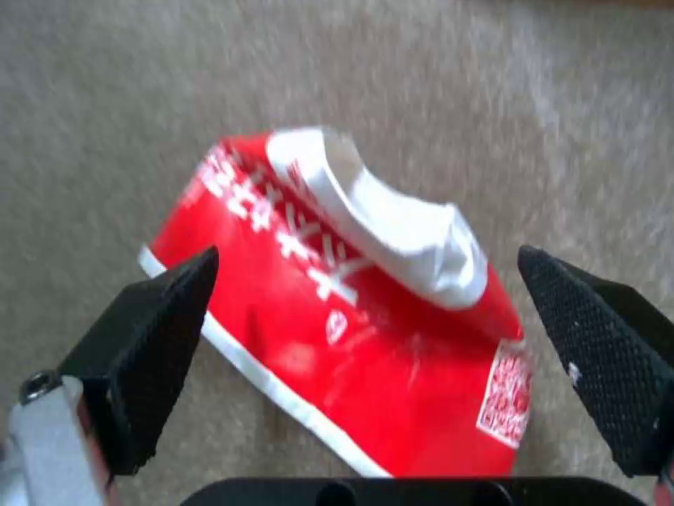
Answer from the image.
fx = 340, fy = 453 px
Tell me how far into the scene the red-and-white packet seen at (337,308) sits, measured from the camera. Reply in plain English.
Measured from the camera, the red-and-white packet seen at (337,308) is 5.5 inches away.
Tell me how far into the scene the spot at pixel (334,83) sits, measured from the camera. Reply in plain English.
Measured from the camera, the spot at pixel (334,83) is 8.3 inches away.
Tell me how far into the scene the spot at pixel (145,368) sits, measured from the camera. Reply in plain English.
Measured from the camera, the spot at pixel (145,368) is 3.0 inches away.
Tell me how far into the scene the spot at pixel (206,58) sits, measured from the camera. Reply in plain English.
Measured from the camera, the spot at pixel (206,58) is 8.3 inches away.
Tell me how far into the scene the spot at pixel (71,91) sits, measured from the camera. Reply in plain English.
Measured from the camera, the spot at pixel (71,91) is 7.8 inches away.
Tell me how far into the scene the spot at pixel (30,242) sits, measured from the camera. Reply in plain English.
Measured from the camera, the spot at pixel (30,242) is 6.5 inches away.
